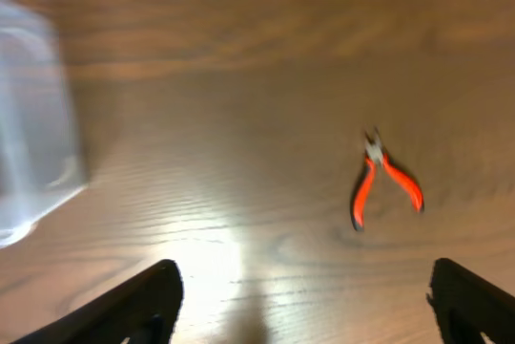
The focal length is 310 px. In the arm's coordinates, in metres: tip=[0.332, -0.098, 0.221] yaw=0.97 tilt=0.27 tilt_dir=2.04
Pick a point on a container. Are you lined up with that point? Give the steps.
Container: at (41, 175)
Where the gripper would land: (272, 162)
Offset right in the image ≈ -0.227 m
Offset up in the image ≈ -0.009 m
Image right, in the arm's axes = (cos(yaw), sin(yaw)) = (cos(0.97), sin(0.97)) = (0.565, 0.825)
Image up, in the arm's axes = (-sin(yaw), cos(yaw)) = (-0.825, 0.565)
Move = offset right × image right + offset up × image up = -0.227 × (0.565, 0.825) + (-0.009) × (-0.825, 0.565) = (-0.121, -0.192) m
New position = tip + move = (0.332, -0.098) + (-0.121, -0.192) = (0.211, -0.290) m
Length of the move = √((-0.121)² + (-0.192)²) = 0.227 m
Lined up (within 0.02 m)? 0.227 ≥ 0.02, so no
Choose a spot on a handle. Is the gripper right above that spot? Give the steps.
Handle: at (367, 173)
Where the gripper would land: (272, 162)
Offset right in the image ≈ 0.101 m
Offset up in the image ≈ -0.013 m
Image right, in the arm's axes = (cos(yaw), sin(yaw)) = (cos(0.97), sin(0.97)) = (0.565, 0.825)
Image up, in the arm's axes = (-sin(yaw), cos(yaw)) = (-0.825, 0.565)
Move = offset right × image right + offset up × image up = 0.101 × (0.565, 0.825) + (-0.013) × (-0.825, 0.565) = (0.068, 0.076) m
New position = tip + move = (0.332, -0.098) + (0.068, 0.076) = (0.400, -0.022) m
Length of the move = √(0.068² + 0.076²) = 0.102 m
Lined up (within 0.02 m)? 0.102 ≥ 0.02, so no
